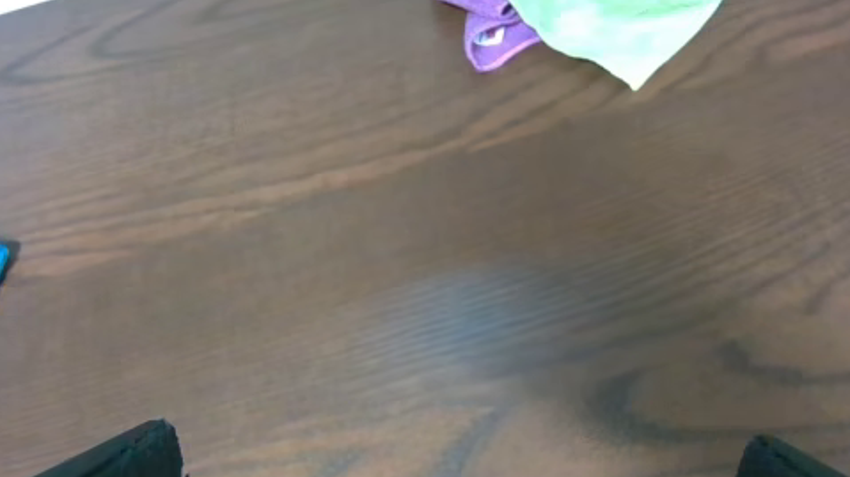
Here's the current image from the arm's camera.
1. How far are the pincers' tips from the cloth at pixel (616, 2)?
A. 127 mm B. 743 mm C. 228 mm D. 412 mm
D. 412 mm
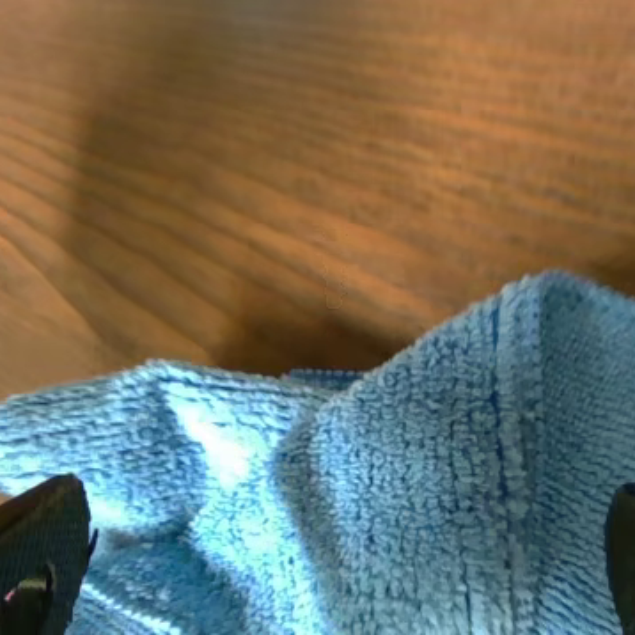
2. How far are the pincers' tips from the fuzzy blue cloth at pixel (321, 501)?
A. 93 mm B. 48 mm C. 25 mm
C. 25 mm
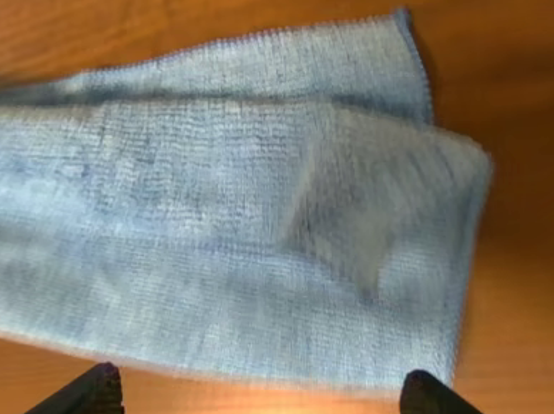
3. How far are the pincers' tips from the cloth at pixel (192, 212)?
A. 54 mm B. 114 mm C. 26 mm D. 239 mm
B. 114 mm
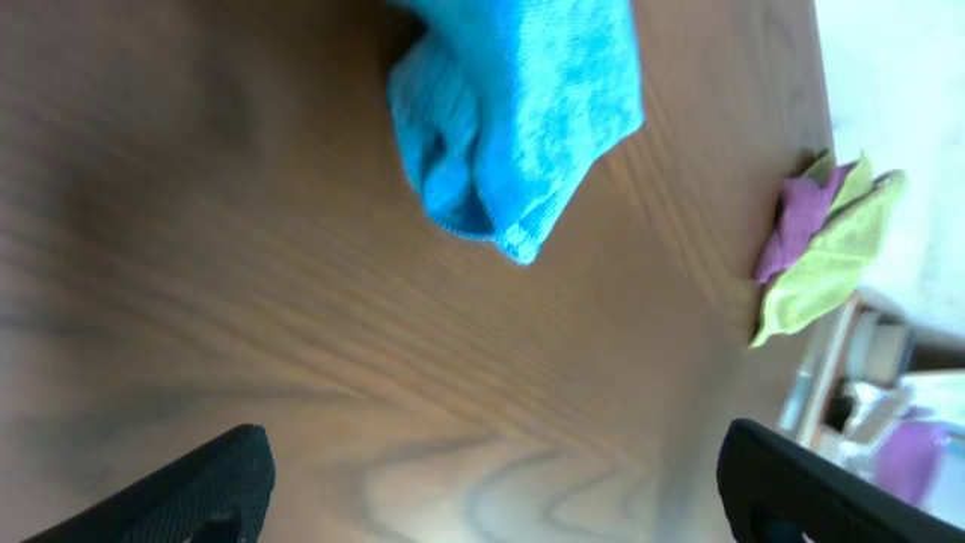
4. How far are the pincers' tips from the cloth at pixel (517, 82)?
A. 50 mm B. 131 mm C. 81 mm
B. 131 mm
